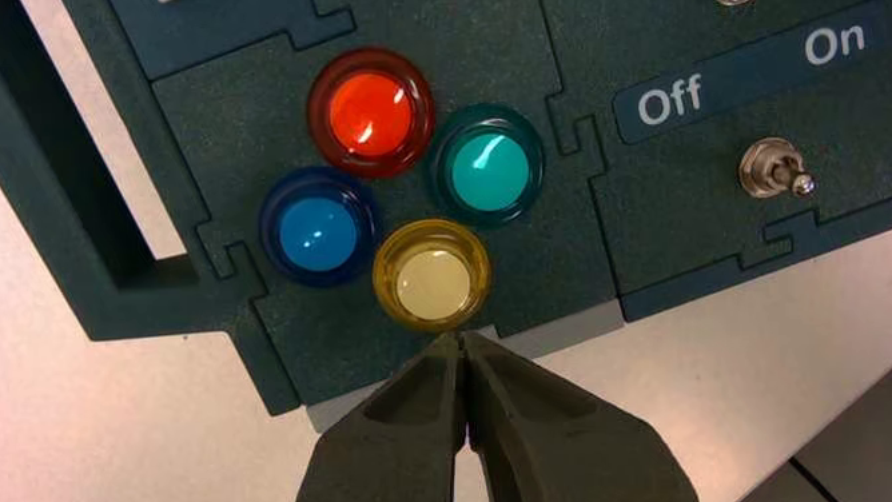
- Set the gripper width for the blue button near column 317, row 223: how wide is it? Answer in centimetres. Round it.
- Around 2 centimetres across.
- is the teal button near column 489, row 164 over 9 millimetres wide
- Yep
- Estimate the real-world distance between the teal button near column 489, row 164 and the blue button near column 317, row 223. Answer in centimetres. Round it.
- approx 5 centimetres
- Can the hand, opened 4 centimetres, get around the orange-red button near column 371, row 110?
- Yep
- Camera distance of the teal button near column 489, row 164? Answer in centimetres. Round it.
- 15 centimetres from the camera.
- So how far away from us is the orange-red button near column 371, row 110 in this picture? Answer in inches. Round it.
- 6 inches, roughly.
